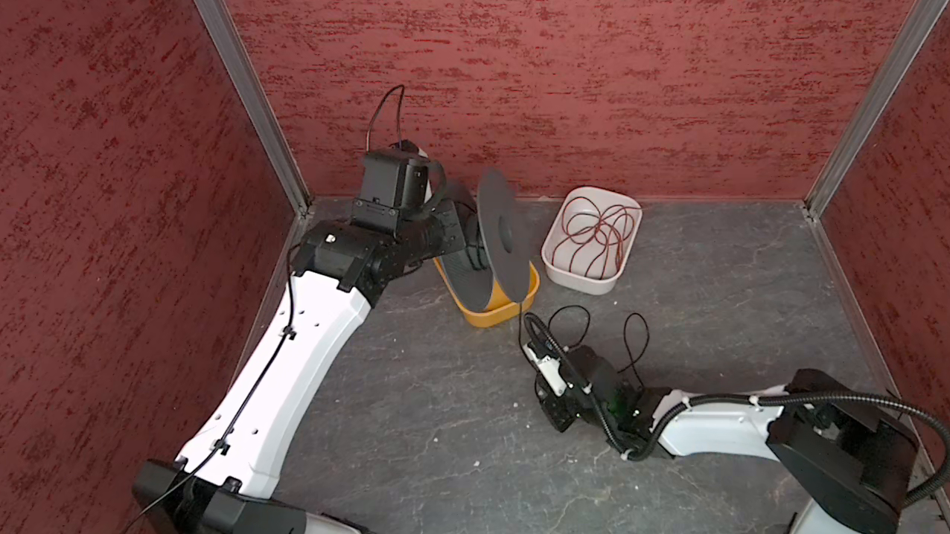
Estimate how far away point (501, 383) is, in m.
0.959
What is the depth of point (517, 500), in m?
0.834
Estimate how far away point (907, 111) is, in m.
0.971
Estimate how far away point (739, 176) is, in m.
1.209
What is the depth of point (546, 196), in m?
1.270
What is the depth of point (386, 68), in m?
1.013
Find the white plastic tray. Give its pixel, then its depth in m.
(592, 230), 1.179 m
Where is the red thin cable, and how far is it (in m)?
(596, 233), 1.175 m
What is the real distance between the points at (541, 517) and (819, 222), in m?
0.924
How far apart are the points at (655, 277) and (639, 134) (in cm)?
29.8
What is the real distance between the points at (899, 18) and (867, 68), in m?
0.097
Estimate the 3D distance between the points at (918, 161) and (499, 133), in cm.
77.5
